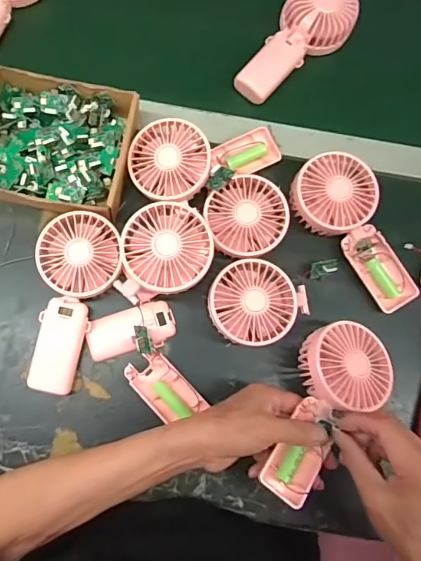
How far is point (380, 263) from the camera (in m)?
0.46
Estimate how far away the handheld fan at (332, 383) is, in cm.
41.3
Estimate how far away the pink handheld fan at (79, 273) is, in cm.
45.1
